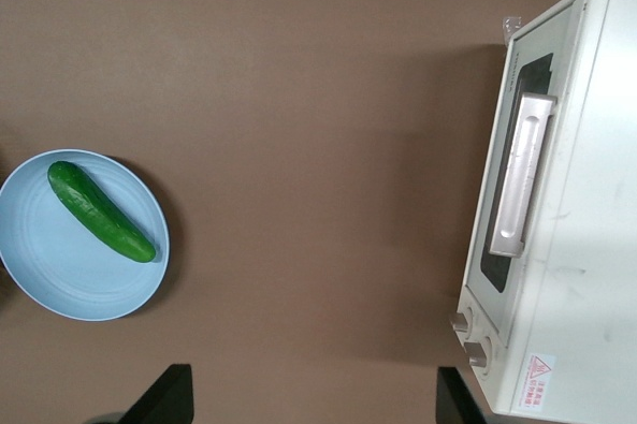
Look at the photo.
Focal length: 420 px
Operator: For the next grasp on the handle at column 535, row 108, shift left or shift right?
Robot: right
Operator: Which way, up or down in its own camera frame, should the end effector shift to point directly at the handle?
Robot: up
Operator: fingertips to the handle, forward component along the gripper's axis only (cm)? Digits only.
Robot: 18.6
